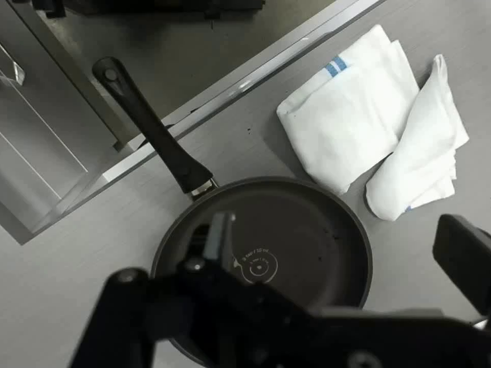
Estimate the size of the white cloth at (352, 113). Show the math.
Real size ≈ 19.7 cm
Edges: (299, 158), (409, 67)
Apparent size = √((409 − 299)² + (158 − 67)²) = 143 px
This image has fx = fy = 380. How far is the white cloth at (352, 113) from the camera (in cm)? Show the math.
Distance = focal length × real size ÷ apparent size = 380 × 19.7 ÷ 143 = 52.3 cm
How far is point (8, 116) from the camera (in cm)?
77.2
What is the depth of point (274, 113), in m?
0.520
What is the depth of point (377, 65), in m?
0.511
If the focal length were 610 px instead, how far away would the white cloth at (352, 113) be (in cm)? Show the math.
Distance = focal length × real size ÷ apparent size = 610 × 19.7 ÷ 143 = 84.0 cm
